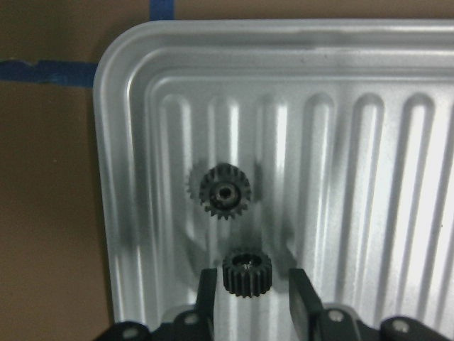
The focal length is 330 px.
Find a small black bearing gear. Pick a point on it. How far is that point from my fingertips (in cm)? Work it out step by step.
Where the fingertips would meet: pixel (252, 289), depth: about 16.0 cm
Small black bearing gear: pixel (246, 268), depth: about 14.1 cm
Forward = object depth - fingertip depth = 14.1 - 16.0 = -1.9 cm
Right of the fingertips: about -0.4 cm
Down from the fingertips: about -1.6 cm
Total distance = sqrt(forward^2 + right^2 + down^2) = sqrt((-1.9)^2 + (-0.4)^2 + (-1.6)^2) = 2.5 cm
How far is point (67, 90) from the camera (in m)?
0.14
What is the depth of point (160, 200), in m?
0.15
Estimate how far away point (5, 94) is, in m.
0.14
